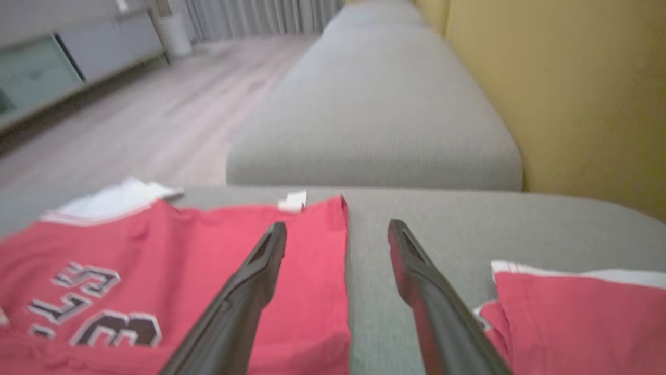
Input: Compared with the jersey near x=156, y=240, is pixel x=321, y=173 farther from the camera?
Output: yes
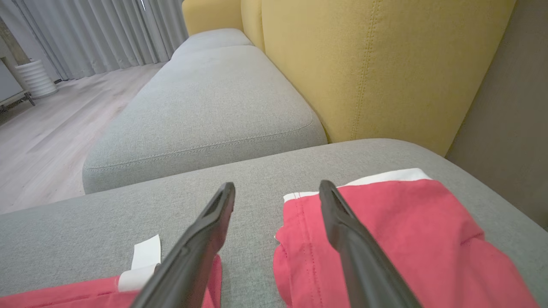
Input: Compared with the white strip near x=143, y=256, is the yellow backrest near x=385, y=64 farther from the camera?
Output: yes
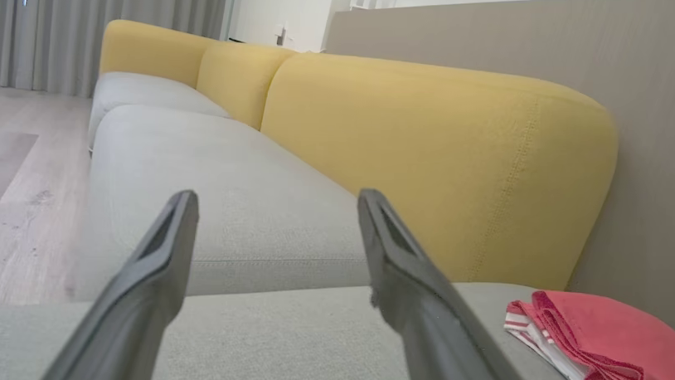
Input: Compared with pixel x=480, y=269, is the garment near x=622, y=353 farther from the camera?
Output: no
